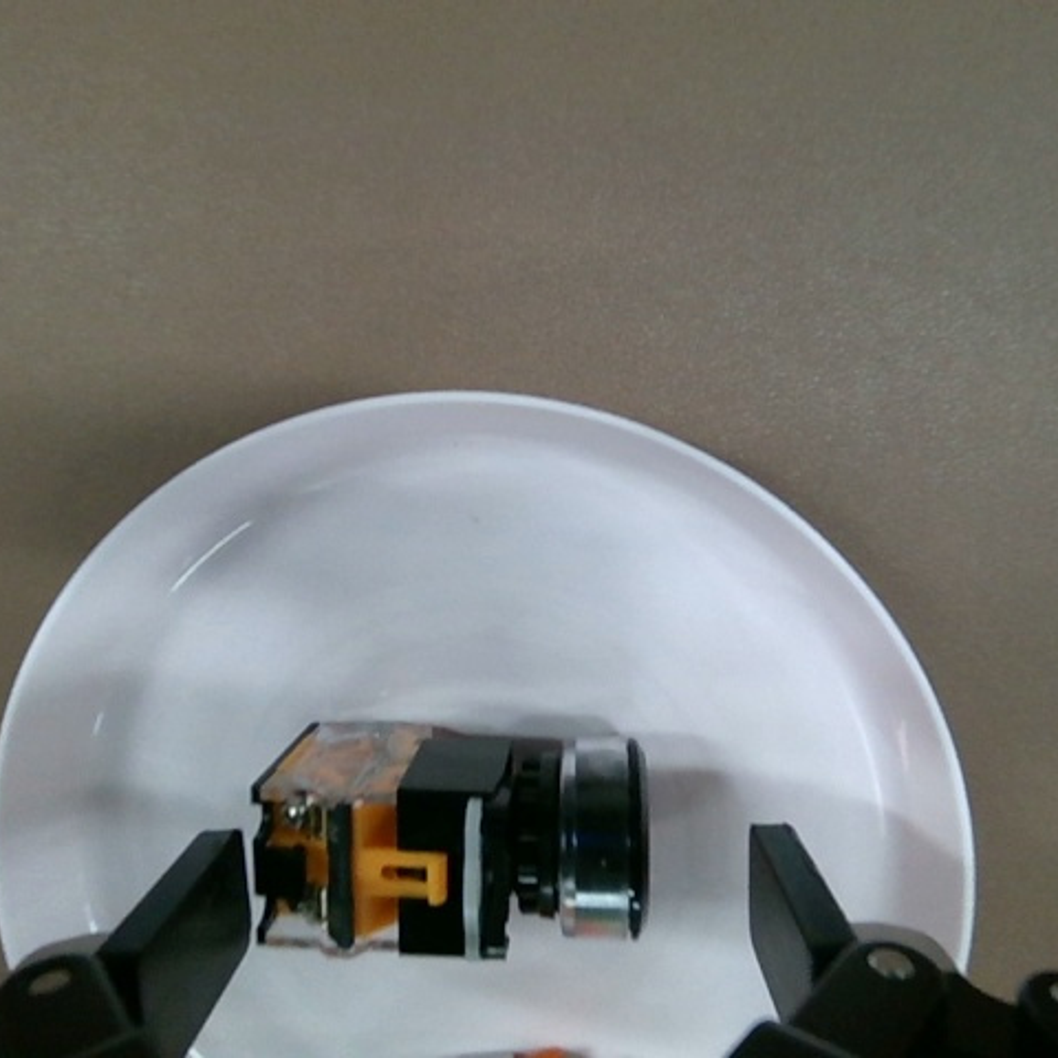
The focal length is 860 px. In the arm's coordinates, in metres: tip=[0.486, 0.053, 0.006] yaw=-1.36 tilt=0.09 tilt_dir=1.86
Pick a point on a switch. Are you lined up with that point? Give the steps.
Switch: pixel (439, 849)
Spot straight below the gripper: (497, 842)
Error right in the picture ~ -0.005 m
Error up in the picture ~ 0.013 m
Picture right, in the arm's axes = (cos(yaw), sin(yaw)) = (cos(-1.36), sin(-1.36)) = (0.209, -0.978)
Picture up, in the arm's axes = (-sin(yaw), cos(yaw)) = (0.978, 0.209)
Move = error right * picture right + error up * picture up = -0.005 * (0.209, -0.978) + 0.013 * (0.978, 0.209) = (0.012, 0.008) m
Target = tip + move = (0.486, 0.053) + (0.012, 0.008) = (0.498, 0.061) m
Distance to move = sqrt(0.012**2 + 0.008**2) = 0.014 m
Lined up (within 0.02 m)? 0.014 < 0.02, so yes
